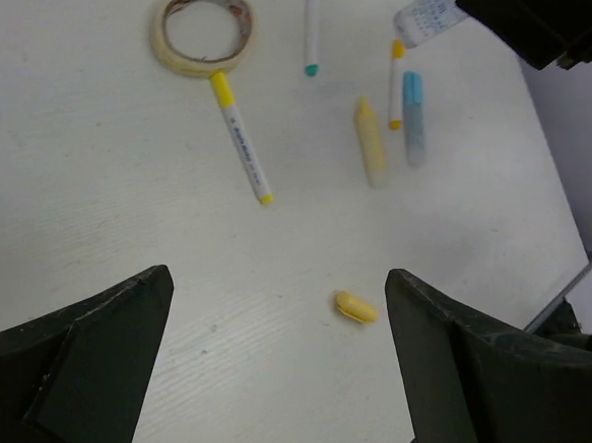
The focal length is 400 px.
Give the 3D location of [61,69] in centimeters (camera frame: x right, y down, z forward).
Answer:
(-17.3, -11.2, 29.2)

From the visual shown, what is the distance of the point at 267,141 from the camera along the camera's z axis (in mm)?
378

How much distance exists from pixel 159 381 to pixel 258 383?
8.2cm

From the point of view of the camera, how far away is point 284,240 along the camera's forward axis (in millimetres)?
368

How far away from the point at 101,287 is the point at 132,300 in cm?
19.0

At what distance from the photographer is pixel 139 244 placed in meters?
0.300

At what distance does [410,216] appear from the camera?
0.464m

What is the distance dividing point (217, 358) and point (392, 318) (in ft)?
0.699

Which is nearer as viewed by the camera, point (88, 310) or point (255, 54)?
point (88, 310)

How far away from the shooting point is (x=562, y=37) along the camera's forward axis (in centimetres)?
25.8

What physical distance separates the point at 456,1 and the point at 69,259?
12.40 inches

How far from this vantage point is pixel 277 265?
1.183 feet

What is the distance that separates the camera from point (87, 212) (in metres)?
0.285

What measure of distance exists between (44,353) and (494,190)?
1.956ft

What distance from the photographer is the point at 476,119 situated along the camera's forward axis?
22.54 inches

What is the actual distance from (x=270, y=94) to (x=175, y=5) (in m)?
0.111

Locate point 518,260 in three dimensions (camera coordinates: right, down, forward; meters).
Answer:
(0.319, 0.055, 0.570)

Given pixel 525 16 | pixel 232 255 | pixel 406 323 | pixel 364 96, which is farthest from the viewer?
pixel 364 96

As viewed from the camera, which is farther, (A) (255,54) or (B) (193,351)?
(A) (255,54)

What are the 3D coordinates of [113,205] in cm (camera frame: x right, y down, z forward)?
(-13.6, -1.2, 29.5)

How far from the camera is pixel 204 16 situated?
365 mm

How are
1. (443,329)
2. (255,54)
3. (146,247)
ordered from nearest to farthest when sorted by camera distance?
(443,329) < (146,247) < (255,54)

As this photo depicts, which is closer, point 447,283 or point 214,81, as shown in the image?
point 214,81
